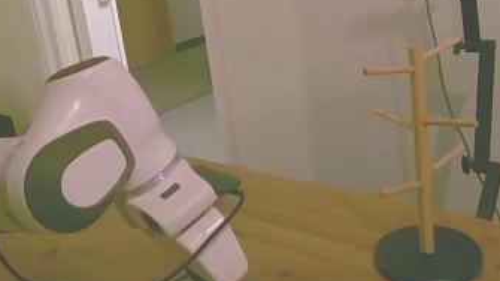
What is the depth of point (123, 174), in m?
0.541
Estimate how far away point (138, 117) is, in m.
0.578
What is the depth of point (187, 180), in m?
0.591
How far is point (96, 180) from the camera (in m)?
0.521
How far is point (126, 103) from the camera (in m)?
0.571
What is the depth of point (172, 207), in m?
0.566
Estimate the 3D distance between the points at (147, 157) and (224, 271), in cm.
13.5
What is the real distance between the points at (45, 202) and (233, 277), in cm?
19.9
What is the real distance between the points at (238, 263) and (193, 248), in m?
0.051
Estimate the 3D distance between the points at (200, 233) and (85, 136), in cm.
14.5
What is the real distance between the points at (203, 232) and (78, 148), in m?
0.147
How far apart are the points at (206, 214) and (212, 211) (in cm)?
0.7
